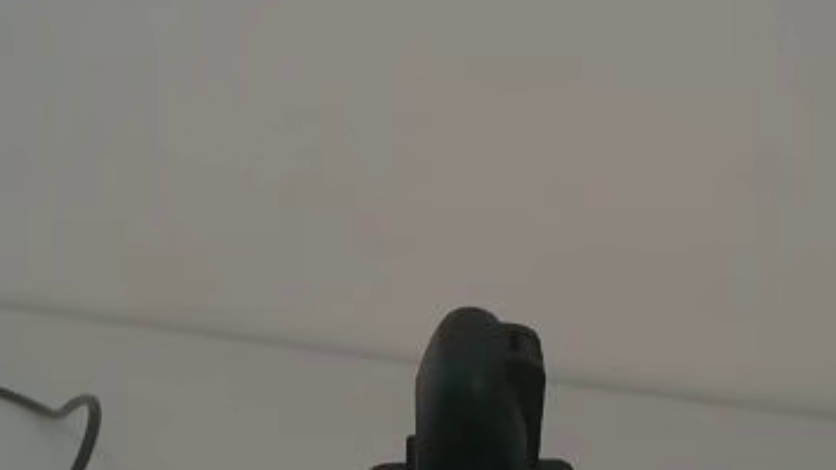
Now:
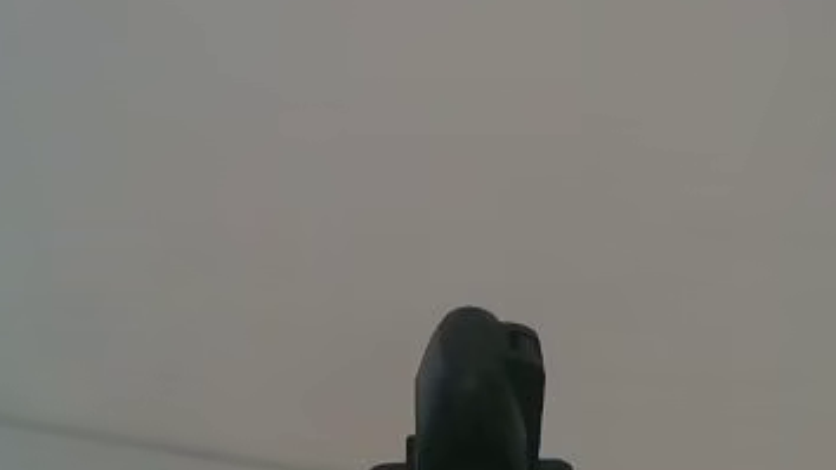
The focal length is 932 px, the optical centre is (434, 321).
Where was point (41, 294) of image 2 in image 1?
out of view
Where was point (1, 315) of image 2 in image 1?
out of view
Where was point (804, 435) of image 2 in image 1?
[545, 269]
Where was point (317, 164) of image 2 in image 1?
out of view
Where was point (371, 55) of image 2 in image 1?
out of view
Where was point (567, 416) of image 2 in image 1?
[323, 247]
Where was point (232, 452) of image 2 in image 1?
out of view
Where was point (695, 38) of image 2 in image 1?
out of view
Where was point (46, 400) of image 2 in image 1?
out of view
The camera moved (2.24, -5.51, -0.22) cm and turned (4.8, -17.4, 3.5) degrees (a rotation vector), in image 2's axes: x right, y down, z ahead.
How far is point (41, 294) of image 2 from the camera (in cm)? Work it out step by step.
Match in image 1: out of view, so can't triangulate
Estimated depth ≈ 74.7 cm
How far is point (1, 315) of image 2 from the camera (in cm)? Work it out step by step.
Match in image 1: out of view, so can't triangulate
Estimated depth ≈ 78.5 cm
